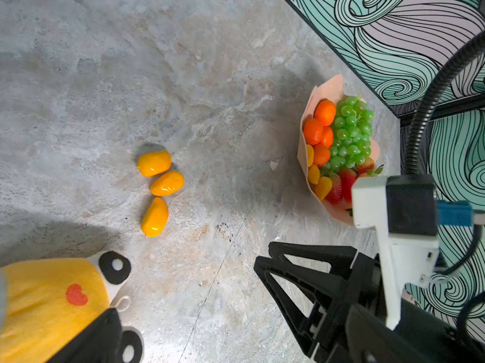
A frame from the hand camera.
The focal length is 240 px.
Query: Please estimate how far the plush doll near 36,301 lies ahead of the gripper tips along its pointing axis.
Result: Approx. 4.2 cm.
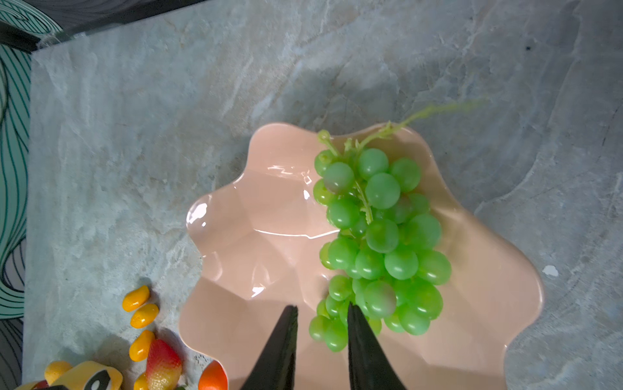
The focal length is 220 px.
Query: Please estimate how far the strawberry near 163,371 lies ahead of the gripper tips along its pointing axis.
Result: Approx. 8.4 cm.
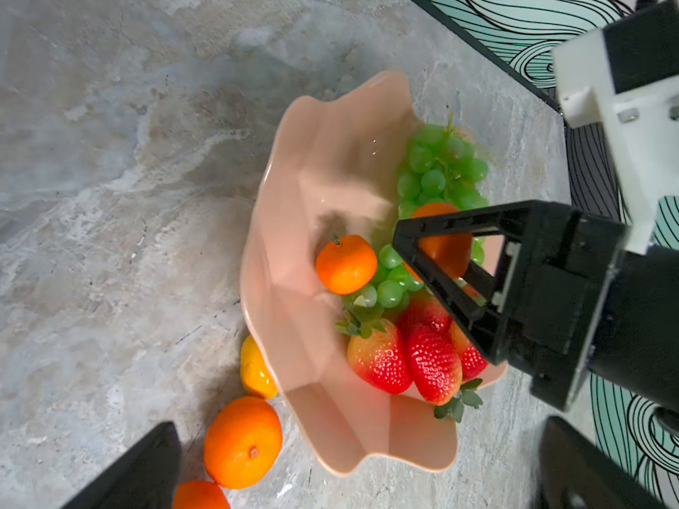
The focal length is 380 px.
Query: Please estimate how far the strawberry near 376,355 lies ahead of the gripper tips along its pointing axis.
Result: Approx. 12.6 cm.
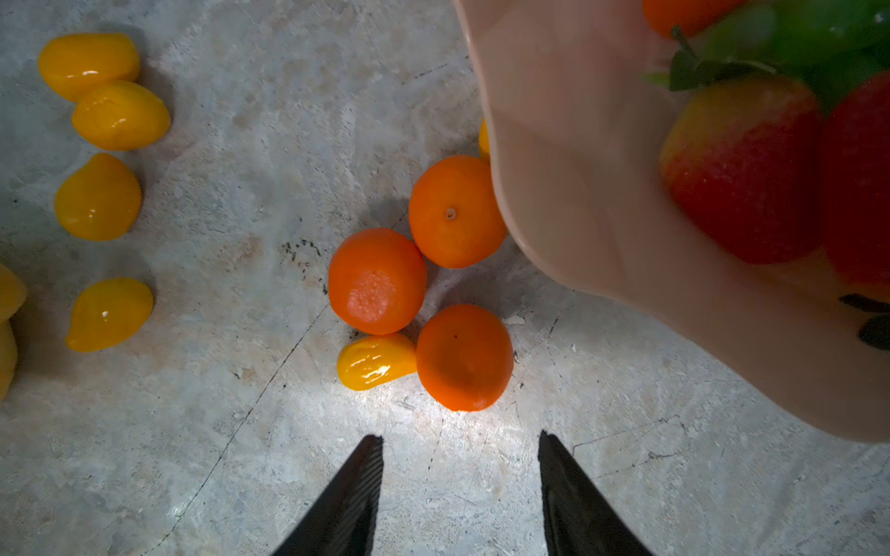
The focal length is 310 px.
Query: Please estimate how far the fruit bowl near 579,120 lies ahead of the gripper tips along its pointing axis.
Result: Approx. 6.8 cm.
